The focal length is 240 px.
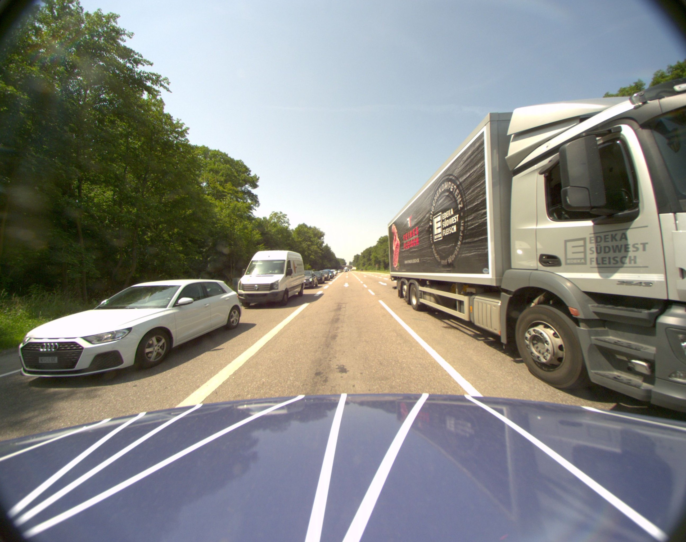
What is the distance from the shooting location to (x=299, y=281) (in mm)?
13628

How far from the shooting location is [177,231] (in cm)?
1889

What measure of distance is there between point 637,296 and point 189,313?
6435 millimetres

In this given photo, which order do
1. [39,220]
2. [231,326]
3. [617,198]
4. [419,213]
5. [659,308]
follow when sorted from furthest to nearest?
1. [39,220]
2. [419,213]
3. [231,326]
4. [617,198]
5. [659,308]

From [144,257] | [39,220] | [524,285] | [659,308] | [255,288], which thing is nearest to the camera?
[659,308]

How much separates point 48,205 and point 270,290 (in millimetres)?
9436

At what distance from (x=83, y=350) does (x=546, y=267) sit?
6.09 meters

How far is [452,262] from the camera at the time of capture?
513 centimetres

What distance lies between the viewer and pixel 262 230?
147 ft

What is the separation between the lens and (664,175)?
134 inches

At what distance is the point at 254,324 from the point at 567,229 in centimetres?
771

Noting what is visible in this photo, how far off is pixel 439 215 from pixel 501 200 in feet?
6.14

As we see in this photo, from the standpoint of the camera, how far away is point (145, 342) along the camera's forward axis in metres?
3.90

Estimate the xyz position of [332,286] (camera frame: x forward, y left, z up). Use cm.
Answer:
(2242, 114, -122)

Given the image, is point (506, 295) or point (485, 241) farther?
point (485, 241)

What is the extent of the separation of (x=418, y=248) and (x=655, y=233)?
17.4 ft

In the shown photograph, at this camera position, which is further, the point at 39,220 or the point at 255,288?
the point at 39,220

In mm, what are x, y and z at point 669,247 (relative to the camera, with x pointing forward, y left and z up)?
(1913, -2583, 204)

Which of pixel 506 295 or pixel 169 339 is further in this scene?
pixel 169 339

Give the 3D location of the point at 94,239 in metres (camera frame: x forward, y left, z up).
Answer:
(15.48, 16.08, 2.17)

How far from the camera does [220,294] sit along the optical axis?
6.30 meters

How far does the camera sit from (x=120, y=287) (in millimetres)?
17082

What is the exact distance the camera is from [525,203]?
3214 millimetres
